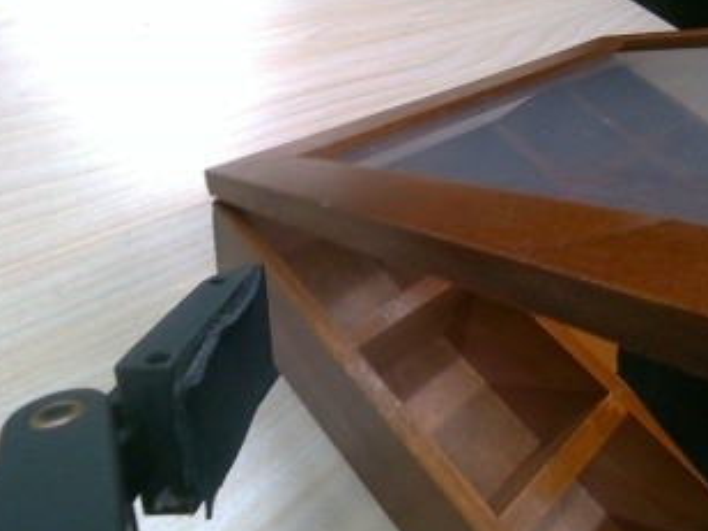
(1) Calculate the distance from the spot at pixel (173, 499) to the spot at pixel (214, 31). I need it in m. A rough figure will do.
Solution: Approx. 0.31 m
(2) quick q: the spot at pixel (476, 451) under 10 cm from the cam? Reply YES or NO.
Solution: NO
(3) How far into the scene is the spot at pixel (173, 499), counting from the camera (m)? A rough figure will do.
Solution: Approx. 0.08 m
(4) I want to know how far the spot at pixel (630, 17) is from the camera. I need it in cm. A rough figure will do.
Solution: Approx. 47 cm
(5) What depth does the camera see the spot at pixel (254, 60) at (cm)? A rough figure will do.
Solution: Approx. 31 cm
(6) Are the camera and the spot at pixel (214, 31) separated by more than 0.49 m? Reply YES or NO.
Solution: NO
